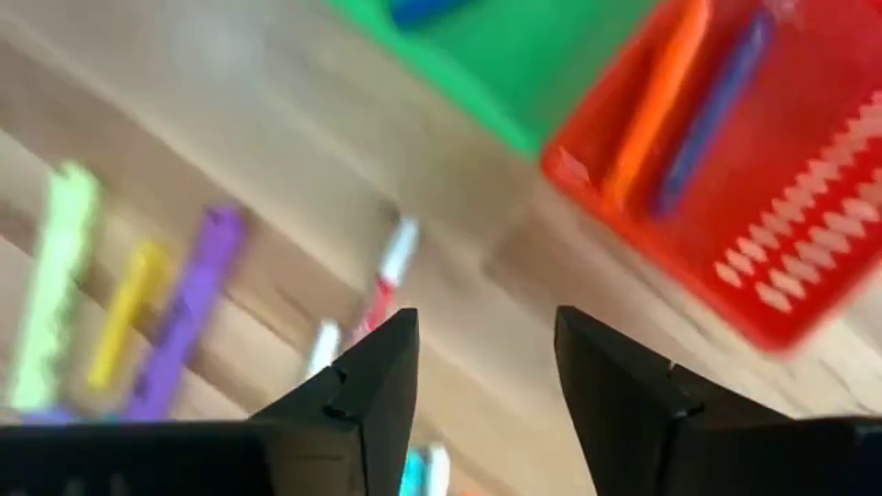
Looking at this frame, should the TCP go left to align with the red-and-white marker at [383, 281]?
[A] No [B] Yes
[B]
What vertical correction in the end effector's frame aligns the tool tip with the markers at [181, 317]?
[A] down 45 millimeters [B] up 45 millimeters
[A]
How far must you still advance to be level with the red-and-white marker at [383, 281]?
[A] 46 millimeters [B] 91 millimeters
[B]
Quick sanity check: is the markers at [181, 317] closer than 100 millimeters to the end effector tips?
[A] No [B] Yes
[A]
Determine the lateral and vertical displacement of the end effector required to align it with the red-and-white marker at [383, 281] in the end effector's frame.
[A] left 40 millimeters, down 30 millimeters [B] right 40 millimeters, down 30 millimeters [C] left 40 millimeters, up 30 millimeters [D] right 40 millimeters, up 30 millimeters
[A]
